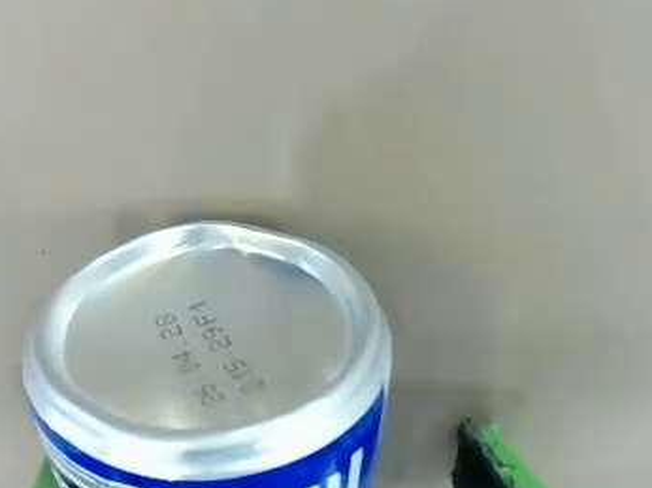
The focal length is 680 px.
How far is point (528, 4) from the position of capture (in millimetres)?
104

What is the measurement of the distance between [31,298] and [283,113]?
0.226 ft

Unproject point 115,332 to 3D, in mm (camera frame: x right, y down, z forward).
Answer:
(-30, 13, 92)

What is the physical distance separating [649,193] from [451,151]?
0.136ft

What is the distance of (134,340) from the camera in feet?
0.300

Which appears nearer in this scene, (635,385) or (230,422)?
(230,422)

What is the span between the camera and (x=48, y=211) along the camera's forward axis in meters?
0.124

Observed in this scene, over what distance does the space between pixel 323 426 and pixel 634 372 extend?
0.095 m

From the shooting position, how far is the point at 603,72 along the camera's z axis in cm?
10.9

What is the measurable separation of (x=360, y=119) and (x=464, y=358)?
0.193ft

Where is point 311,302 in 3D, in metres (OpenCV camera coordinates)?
(-0.002, 0.008, 0.097)

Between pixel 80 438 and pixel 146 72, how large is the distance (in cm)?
6.2

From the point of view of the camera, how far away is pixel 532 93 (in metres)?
0.112

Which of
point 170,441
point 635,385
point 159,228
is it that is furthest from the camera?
point 635,385

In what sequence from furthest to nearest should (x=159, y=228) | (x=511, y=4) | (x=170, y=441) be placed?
(x=159, y=228)
(x=511, y=4)
(x=170, y=441)

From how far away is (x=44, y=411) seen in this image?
0.273ft

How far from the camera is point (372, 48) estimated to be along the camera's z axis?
108 millimetres

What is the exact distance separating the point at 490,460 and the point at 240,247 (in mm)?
62

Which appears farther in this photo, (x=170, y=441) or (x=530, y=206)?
(x=530, y=206)

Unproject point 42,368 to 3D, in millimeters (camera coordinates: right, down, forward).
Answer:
(-39, 17, 85)

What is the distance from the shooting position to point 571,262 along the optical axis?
0.130 meters

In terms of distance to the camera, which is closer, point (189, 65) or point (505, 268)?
point (189, 65)

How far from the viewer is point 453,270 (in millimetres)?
131
